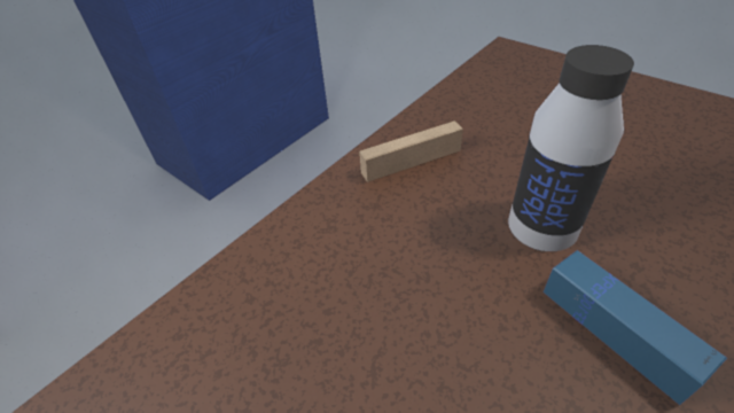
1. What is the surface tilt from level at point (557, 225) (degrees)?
90°
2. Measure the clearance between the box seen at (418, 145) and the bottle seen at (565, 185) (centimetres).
7 centimeters
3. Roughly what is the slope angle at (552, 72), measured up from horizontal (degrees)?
0°
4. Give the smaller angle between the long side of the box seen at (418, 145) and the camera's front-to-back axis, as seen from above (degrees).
69°
